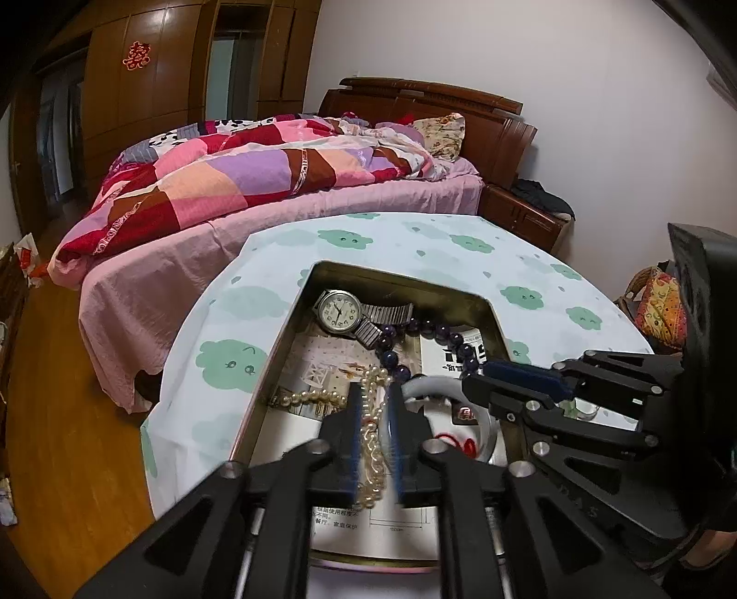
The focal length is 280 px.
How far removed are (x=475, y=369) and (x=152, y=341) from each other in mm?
784

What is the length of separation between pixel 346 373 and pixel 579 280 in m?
0.43

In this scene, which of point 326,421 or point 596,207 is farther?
point 596,207

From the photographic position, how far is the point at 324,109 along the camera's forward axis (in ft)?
7.32

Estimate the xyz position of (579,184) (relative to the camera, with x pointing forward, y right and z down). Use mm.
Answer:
(1305, 1336, -856)

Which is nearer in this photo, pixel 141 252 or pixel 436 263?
pixel 436 263

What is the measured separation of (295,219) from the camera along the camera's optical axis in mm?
794

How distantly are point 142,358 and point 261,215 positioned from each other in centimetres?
53.5

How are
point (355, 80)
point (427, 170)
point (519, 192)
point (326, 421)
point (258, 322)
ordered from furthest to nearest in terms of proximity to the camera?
point (355, 80) > point (519, 192) > point (427, 170) > point (258, 322) > point (326, 421)

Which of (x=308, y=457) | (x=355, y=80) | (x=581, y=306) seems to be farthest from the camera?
(x=355, y=80)

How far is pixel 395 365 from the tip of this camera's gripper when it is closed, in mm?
74

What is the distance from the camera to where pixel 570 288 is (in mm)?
360

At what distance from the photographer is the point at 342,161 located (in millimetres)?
958

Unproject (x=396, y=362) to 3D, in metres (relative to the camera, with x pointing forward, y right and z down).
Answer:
(0.203, 0.018, 0.032)

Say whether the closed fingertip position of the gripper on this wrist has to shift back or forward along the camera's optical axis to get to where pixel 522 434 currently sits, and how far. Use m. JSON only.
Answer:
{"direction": "back", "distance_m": 0.025}

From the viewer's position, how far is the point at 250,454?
0.13 metres

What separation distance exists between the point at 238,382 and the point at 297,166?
0.84 m

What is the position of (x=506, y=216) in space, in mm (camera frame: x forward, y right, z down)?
(1458, 791, -593)

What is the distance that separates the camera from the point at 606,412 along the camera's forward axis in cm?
20.2

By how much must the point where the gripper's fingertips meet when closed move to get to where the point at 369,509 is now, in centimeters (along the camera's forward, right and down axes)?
(-0.5, -0.1, 6.7)

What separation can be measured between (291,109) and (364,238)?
3480 millimetres

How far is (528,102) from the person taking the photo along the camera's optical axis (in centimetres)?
125.3

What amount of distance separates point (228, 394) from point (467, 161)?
1.85 m

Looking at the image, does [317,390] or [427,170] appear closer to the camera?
[317,390]

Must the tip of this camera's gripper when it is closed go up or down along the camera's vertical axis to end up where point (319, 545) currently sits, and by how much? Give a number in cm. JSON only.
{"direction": "down", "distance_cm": 7.4}

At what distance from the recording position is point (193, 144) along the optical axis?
0.73m

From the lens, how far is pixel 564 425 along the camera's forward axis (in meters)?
0.09
